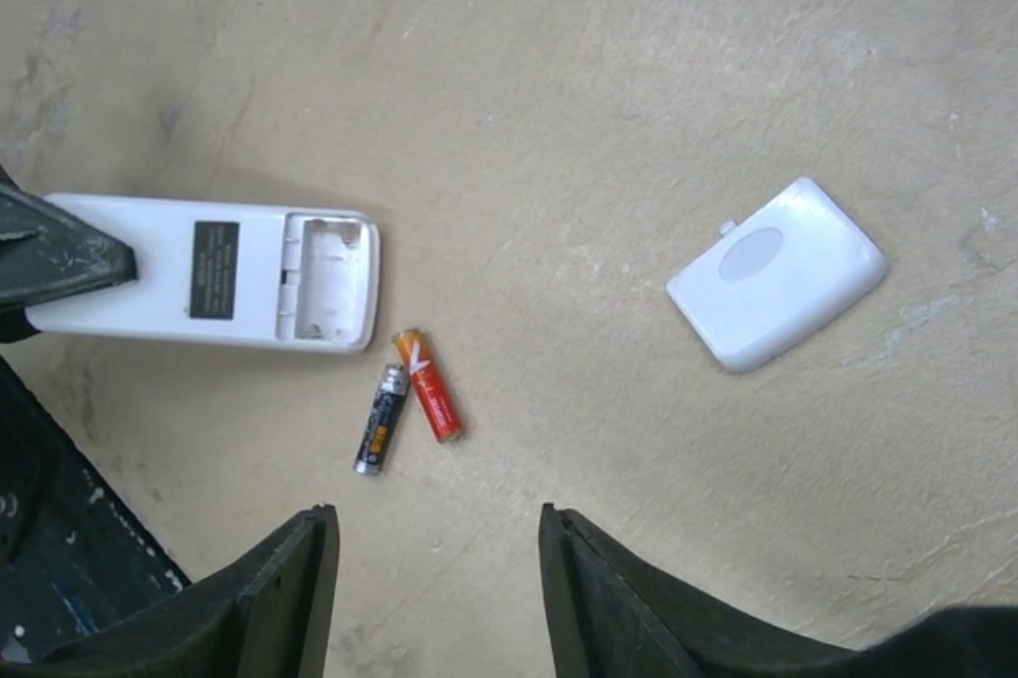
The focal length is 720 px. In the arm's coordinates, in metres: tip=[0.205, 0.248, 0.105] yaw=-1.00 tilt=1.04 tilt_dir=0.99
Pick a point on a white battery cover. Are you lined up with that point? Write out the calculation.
White battery cover: pixel (776, 272)
Spot straight below the gripper: (606, 486)
Gap right in the picture ~ 0.053 m
Gap up in the picture ~ 0.060 m
Picture right, in the arm's axes = (cos(yaw), sin(yaw)) = (cos(-1.00), sin(-1.00)) = (0.540, -0.841)
Picture up, in the arm's axes = (-sin(yaw), cos(yaw)) = (0.841, 0.540)
Move = gap right * picture right + gap up * picture up = 0.053 * (0.540, -0.841) + 0.060 * (0.841, 0.540) = (0.079, -0.012) m
New position = tip + move = (0.205, 0.248) + (0.079, -0.012) = (0.284, 0.236) m
Length of the move = sqrt(0.079**2 + (-0.012)**2) = 0.080 m
Lined up (within 0.02 m)? 0.080 >= 0.02, so no
